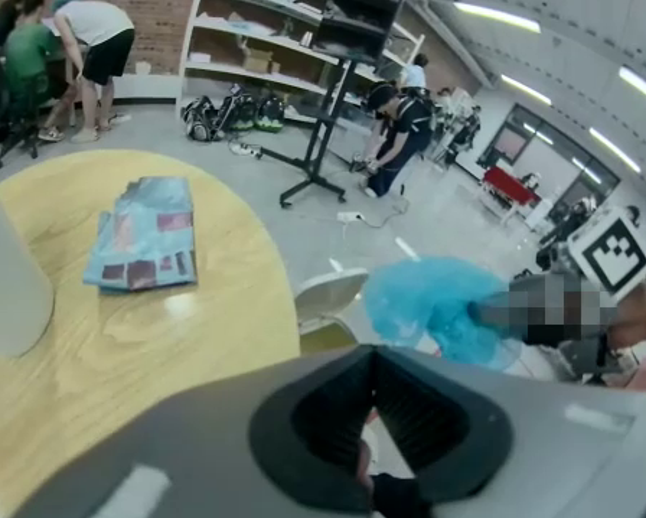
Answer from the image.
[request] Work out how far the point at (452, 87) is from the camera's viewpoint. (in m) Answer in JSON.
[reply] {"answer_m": 3.73}
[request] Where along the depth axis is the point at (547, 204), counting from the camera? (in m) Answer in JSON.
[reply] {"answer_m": 3.39}
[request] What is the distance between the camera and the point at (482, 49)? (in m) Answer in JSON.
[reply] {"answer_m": 2.57}
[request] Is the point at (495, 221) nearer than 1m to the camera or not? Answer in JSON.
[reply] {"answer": false}
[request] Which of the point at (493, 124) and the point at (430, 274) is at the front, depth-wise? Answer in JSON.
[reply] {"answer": "point at (430, 274)"}
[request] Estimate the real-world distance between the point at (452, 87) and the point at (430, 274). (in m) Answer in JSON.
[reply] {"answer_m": 6.20}
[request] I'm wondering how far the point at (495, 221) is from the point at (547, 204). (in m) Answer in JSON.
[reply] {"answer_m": 2.47}
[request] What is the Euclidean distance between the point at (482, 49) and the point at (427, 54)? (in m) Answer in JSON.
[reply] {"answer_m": 1.41}
